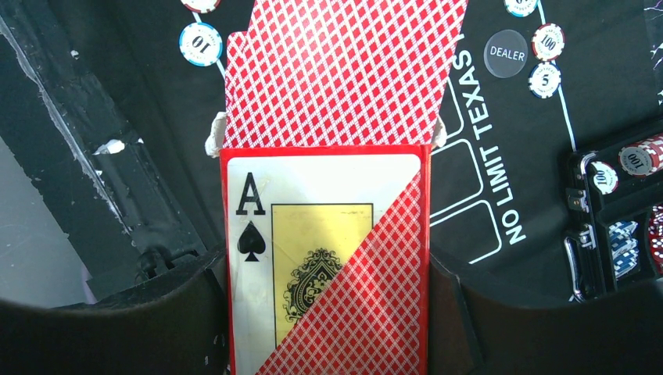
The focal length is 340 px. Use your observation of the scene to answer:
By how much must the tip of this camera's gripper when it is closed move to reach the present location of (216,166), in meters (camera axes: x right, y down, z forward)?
(-0.118, -0.045, 0.202)

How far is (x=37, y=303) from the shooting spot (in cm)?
35.0

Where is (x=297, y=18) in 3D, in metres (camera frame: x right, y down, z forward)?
(-0.010, -0.051, 0.101)

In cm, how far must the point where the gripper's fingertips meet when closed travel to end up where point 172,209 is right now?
26.3

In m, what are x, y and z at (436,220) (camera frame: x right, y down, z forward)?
(0.123, 0.035, 0.400)

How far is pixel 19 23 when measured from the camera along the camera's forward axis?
303mm

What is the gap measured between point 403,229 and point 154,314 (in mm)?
67

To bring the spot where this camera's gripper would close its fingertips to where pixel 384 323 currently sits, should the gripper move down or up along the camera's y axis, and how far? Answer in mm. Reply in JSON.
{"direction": "down", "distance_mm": 21}

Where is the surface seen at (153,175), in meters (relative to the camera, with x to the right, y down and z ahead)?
(-0.182, -0.016, 0.345)

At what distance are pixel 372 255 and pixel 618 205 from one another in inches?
18.06

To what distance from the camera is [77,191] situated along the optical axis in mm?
336

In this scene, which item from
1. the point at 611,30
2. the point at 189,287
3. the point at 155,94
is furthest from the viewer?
the point at 611,30

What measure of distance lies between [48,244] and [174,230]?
0.124 m

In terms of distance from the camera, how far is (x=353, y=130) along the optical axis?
101 millimetres

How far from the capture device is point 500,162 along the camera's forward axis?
39.8 cm

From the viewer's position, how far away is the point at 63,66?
12.37 inches

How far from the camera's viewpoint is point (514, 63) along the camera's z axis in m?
0.377

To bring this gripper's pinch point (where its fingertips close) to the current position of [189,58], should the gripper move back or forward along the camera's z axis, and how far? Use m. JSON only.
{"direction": "forward", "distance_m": 0.178}

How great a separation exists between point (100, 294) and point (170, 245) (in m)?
0.091

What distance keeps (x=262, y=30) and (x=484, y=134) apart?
34.8 cm

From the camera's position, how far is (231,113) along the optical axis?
0.342ft

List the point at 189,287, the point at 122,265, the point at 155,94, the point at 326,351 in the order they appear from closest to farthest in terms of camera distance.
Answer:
the point at 189,287 → the point at 326,351 → the point at 155,94 → the point at 122,265

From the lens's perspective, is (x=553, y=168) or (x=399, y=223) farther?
(x=553, y=168)

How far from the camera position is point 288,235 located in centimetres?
10.4

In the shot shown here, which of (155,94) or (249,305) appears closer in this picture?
(249,305)

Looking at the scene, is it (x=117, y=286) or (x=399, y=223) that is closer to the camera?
(x=399, y=223)

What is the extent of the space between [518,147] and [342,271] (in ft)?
1.228
